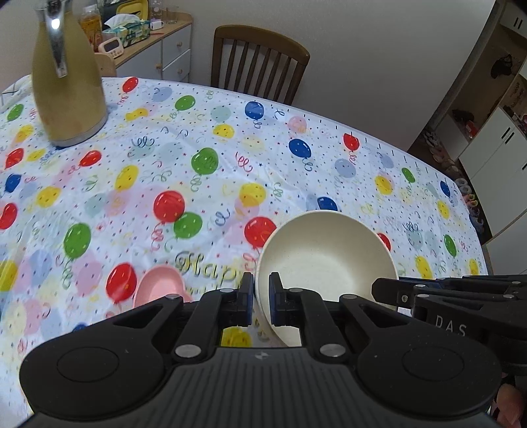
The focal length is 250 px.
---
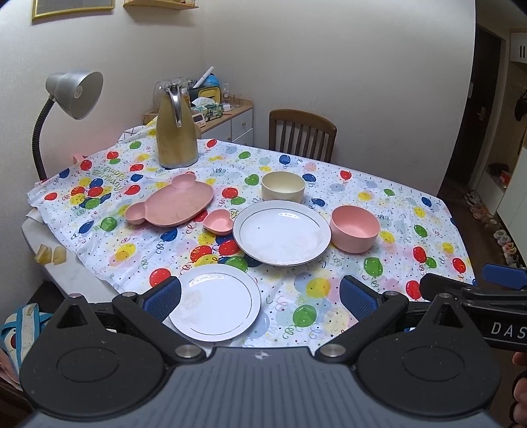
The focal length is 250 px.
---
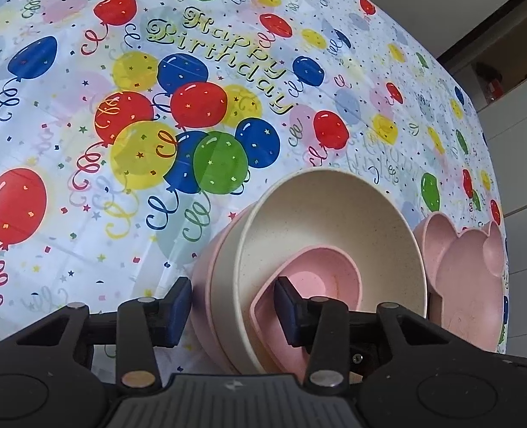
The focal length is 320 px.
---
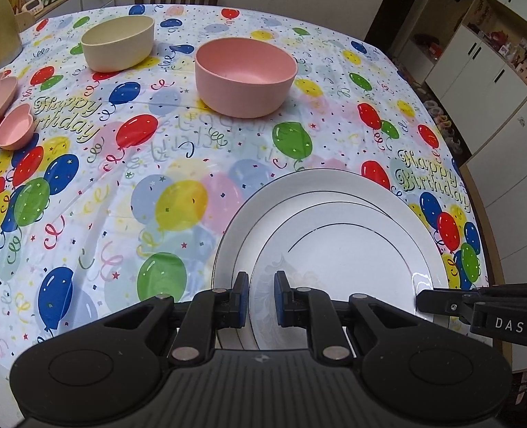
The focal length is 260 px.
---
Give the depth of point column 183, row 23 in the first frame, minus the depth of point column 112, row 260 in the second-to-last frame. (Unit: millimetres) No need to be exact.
582 mm

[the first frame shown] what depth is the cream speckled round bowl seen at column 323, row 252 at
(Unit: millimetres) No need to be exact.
approximately 197 mm

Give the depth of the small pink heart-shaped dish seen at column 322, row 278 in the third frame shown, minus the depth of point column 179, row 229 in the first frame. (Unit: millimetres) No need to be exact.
-126 mm

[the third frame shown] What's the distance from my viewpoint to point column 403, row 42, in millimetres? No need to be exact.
approximately 512 mm

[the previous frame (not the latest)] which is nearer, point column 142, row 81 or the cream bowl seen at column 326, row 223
the cream bowl seen at column 326, row 223

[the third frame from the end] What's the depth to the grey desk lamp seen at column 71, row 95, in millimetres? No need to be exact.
approximately 400 mm

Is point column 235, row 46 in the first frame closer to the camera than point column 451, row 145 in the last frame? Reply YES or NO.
YES

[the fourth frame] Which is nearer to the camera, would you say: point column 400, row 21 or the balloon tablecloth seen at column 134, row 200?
the balloon tablecloth seen at column 134, row 200

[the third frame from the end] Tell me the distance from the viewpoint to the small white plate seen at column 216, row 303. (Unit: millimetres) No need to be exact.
approximately 383 mm

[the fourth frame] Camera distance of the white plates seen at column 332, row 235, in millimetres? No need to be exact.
approximately 189 mm

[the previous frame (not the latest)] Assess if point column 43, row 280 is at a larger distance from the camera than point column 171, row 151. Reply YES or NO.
NO

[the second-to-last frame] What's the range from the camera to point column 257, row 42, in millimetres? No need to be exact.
approximately 291 mm

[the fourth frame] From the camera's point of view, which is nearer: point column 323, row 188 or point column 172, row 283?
point column 172, row 283

